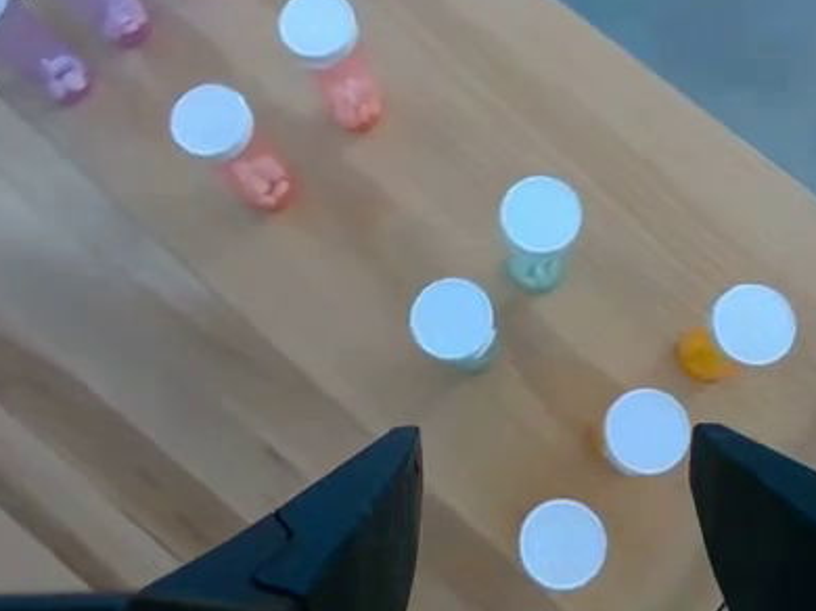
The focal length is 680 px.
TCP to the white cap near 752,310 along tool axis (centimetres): 10.7
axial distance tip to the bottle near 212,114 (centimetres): 14.5
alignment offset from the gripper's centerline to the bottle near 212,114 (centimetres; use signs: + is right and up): -10.9, 4.6
